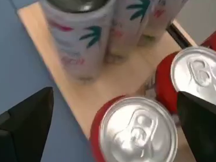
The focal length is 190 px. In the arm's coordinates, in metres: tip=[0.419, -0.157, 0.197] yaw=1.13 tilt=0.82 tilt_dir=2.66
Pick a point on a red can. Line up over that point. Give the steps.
Red can: pixel (135, 133)
Going straight down, the gripper lands at: (113, 111)
Offset right in the image ≈ 0.016 m
Offset up in the image ≈ -0.015 m
Image right, in the arm's axes = (cos(yaw), sin(yaw)) = (cos(1.13), sin(1.13)) = (0.427, 0.904)
Image up, in the arm's axes = (-sin(yaw), cos(yaw)) = (-0.904, 0.427)
Move = offset right × image right + offset up × image up = 0.016 × (0.427, 0.904) + (-0.015) × (-0.904, 0.427) = (0.020, 0.008) m
Target = tip + move = (0.419, -0.157) + (0.020, 0.008) = (0.439, -0.149) m
Distance to move = √(0.020² + 0.008²) = 0.022 m
Lined up before the move (within 0.02 m)? 0.022 ≥ 0.02, so no
